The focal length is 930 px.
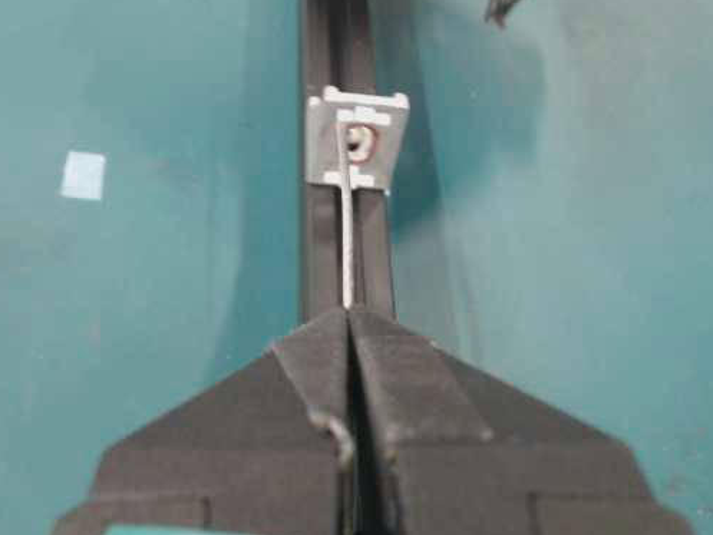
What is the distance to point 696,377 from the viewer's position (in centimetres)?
26.0

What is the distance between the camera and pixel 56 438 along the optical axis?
8.39 inches

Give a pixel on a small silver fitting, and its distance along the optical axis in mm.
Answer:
[357, 139], 217 mm

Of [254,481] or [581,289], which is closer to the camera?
[254,481]

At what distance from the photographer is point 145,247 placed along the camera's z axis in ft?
0.827

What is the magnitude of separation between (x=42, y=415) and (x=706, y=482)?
0.544 ft

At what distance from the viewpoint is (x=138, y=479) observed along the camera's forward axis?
7.8cm

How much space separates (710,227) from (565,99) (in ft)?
0.216

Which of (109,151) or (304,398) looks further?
(109,151)

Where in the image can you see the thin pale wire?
(345, 247)

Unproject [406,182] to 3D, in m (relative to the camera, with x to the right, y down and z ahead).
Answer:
(0.015, -0.026, 0.287)

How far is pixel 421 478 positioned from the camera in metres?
0.080

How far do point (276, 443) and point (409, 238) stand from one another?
0.192m

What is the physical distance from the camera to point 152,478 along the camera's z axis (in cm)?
7.8

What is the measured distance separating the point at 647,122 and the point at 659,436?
0.126 metres

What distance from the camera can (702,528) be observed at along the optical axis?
0.230 m

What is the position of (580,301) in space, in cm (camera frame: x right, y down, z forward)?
(6.4, 1.0, 27.0)

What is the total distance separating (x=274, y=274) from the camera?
25.5cm

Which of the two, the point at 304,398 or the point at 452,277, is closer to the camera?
the point at 304,398
